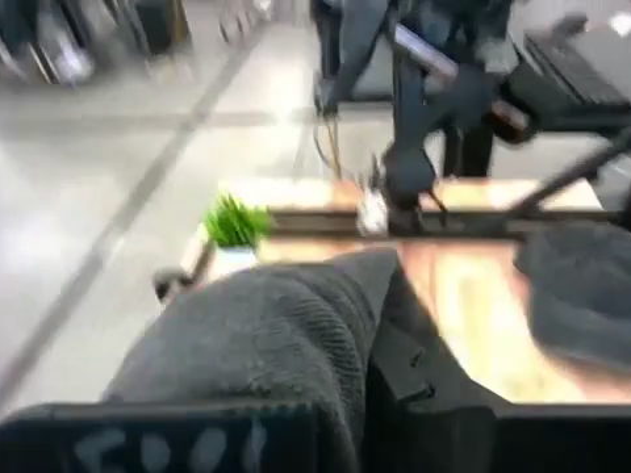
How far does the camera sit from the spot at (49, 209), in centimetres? 254.6
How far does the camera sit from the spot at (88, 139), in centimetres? 320.8
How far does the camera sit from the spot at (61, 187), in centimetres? 273.3
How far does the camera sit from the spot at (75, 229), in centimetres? 237.0
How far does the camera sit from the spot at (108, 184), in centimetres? 268.9
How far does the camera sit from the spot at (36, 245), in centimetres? 229.8
